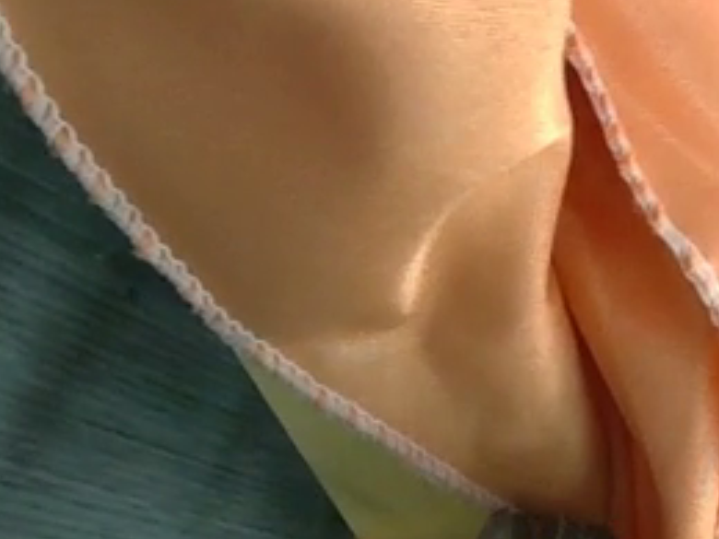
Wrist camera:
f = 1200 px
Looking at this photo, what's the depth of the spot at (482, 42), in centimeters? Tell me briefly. The estimated depth of the spot at (482, 42) from the camera is 9.1 centimeters.
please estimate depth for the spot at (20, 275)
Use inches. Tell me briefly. The distance between the lens and the spot at (20, 275) is 7.7 inches.
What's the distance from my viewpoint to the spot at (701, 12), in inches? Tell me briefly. From the viewpoint of this photo, the spot at (701, 12) is 4.4 inches away.
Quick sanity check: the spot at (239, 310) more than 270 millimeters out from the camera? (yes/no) No.
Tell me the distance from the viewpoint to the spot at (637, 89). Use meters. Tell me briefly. The depth of the spot at (637, 89) is 0.108 meters.
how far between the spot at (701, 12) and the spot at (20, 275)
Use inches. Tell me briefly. The spot at (701, 12) and the spot at (20, 275) are 4.7 inches apart.
